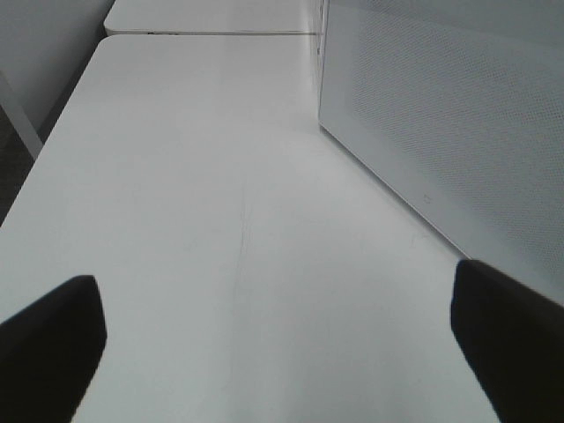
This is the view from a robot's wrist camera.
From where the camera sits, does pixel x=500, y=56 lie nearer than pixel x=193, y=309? Yes.
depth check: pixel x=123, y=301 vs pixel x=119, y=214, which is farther Pixel x=119, y=214 is further.
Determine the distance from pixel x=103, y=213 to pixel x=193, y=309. Around 157 mm.
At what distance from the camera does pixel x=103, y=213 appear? Roughly 463 mm from the viewpoint.
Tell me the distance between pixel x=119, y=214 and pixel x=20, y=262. That's roughly 99 mm.
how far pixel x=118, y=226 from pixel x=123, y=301 That's roughly 89 mm.
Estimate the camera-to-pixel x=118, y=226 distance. 451 mm, roughly.
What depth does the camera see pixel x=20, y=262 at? I'd say 423 mm.
